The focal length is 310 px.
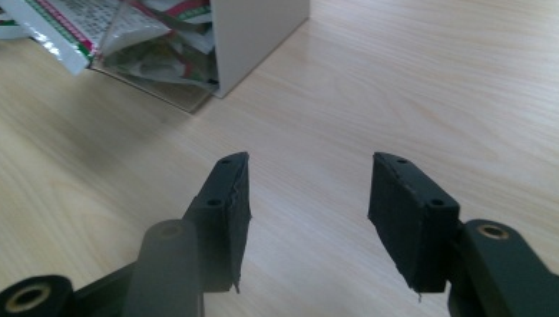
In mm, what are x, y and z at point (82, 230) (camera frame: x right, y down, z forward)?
(-120, 44, 189)

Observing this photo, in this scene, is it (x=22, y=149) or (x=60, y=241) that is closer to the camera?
(x=60, y=241)

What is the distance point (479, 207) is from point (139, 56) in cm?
23.0

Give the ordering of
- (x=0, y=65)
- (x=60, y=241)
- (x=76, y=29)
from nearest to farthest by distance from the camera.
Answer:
1. (x=76, y=29)
2. (x=60, y=241)
3. (x=0, y=65)

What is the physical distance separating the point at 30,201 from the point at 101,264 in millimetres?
77

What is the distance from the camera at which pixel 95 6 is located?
6.60 inches

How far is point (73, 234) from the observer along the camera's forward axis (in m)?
0.188

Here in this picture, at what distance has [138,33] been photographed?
0.595 ft

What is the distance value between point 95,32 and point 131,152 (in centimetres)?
8.7

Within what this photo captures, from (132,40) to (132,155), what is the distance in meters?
0.079

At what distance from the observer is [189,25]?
0.216m

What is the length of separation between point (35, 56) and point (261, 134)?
0.838ft

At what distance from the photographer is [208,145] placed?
21.5 centimetres

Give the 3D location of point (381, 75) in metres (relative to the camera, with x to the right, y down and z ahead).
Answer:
(0.078, -0.063, 0.236)

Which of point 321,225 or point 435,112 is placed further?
point 435,112

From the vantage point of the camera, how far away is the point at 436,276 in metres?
0.075

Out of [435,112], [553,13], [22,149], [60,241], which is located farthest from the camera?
[553,13]

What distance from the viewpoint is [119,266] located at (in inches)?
6.86

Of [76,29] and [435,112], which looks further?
[435,112]

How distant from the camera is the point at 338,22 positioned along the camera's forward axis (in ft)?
0.927

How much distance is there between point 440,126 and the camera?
0.665ft

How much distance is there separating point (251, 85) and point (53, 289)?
0.681 feet

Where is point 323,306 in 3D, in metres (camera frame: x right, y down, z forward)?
(0.021, 0.072, 0.151)
